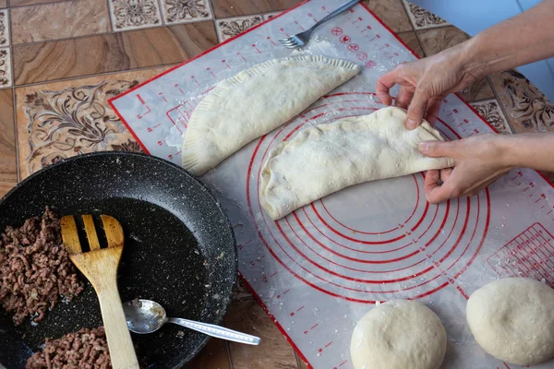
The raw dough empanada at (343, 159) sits 97.6cm from the camera.
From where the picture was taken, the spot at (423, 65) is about 98.3cm away.
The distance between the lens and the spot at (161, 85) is 104.5cm.
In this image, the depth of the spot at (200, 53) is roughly 107.9cm.
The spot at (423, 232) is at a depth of 96.5cm.
